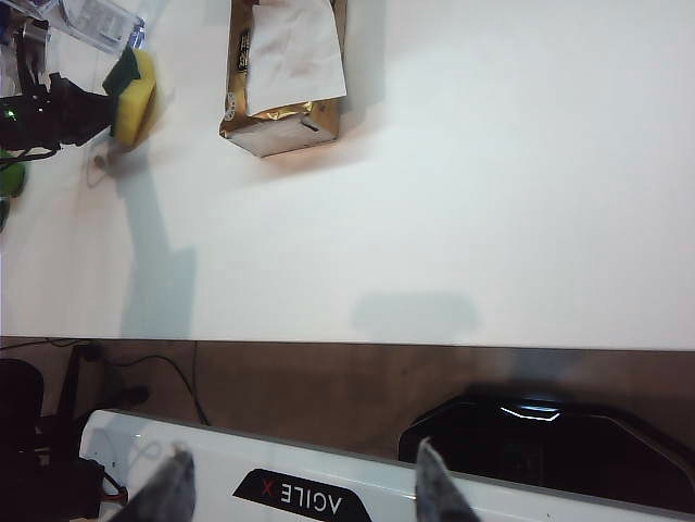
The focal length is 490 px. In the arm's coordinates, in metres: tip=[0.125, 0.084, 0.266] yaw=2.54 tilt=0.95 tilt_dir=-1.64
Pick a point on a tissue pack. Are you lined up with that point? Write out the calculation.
Tissue pack: at (307, 124)
Where the gripper would land if it went straight down: (677, 391)
Gap right in the picture ≈ -0.186 m
Gap up in the picture ≈ 0.216 m
Picture right, in the arm's axes = (cos(yaw), sin(yaw)) = (cos(2.54), sin(2.54)) = (-0.824, 0.566)
Picture up, in the arm's axes = (-sin(yaw), cos(yaw)) = (-0.566, -0.824)
Move = gap right × picture right + gap up × picture up = -0.186 × (-0.824, 0.566) + 0.216 × (-0.566, -0.824) = (0.031, -0.283) m
Target = tip + move = (0.125, 0.084) + (0.031, -0.283) = (0.156, -0.199) m
Length of the move = √(0.031² + (-0.283)²) = 0.285 m
Lined up (within 0.02 m)? 0.285 ≥ 0.02, so no
